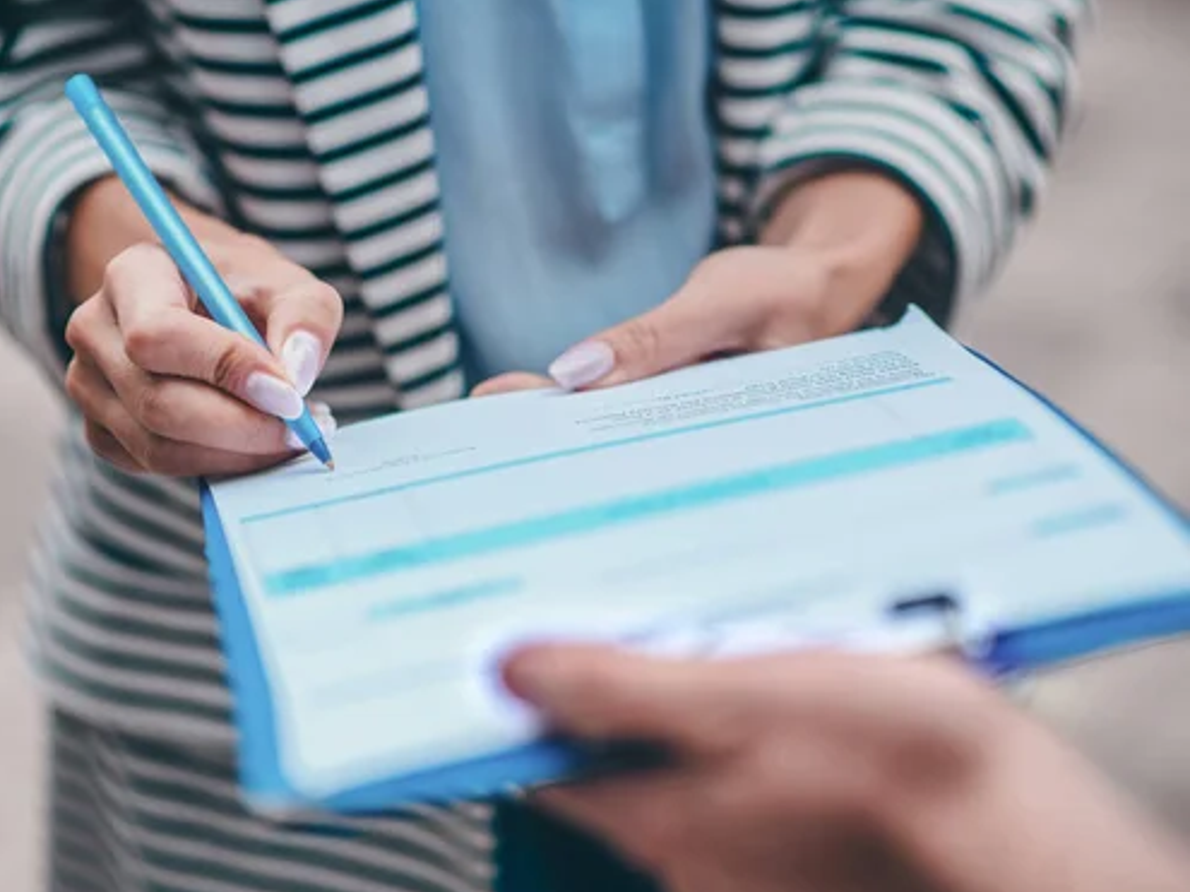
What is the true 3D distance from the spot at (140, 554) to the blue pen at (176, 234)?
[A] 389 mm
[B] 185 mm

B

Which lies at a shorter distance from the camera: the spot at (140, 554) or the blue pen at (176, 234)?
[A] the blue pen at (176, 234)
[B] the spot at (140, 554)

A

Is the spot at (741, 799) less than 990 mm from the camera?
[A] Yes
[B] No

A

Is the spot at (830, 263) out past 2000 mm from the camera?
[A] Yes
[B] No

B

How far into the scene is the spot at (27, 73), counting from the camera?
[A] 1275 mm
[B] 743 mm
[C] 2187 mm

B

